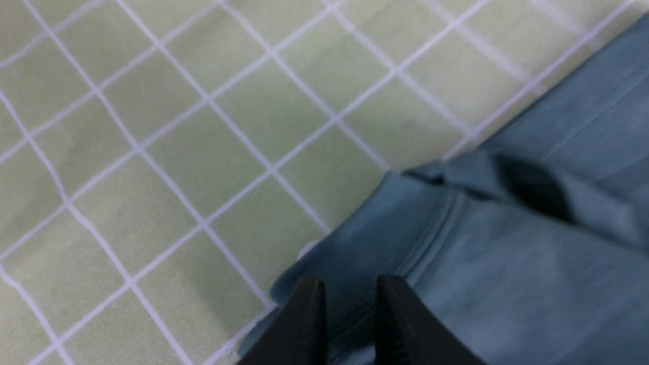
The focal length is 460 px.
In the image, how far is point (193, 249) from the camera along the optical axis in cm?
19.8

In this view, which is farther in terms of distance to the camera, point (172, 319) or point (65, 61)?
point (65, 61)

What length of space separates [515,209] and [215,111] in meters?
0.140

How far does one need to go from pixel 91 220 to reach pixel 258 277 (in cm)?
8.1

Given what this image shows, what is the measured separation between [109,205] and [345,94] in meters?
0.118

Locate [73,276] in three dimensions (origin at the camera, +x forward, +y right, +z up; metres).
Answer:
(0.198, -0.112, -0.036)

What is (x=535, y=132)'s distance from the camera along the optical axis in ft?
0.639

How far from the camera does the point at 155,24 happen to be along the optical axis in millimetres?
239

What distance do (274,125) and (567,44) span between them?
0.469 ft

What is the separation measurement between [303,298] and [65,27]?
0.225 m

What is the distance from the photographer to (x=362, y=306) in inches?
6.38

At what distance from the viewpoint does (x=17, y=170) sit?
0.217 m

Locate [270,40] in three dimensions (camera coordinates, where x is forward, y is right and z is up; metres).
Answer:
(0.229, -0.032, 0.075)

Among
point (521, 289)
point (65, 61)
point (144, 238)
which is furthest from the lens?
point (65, 61)

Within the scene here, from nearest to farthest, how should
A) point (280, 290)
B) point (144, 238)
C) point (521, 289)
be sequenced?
point (521, 289)
point (280, 290)
point (144, 238)

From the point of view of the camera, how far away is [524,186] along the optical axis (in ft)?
0.556

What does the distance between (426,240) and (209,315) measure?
95 mm

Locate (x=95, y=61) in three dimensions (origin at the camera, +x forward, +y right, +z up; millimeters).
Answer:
(234, -121, 66)

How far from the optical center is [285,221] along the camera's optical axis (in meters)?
0.198

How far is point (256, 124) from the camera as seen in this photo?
215 mm

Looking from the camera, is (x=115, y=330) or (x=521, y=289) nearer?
(x=521, y=289)

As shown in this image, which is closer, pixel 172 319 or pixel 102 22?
pixel 172 319

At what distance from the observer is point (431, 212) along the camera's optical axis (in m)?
0.158
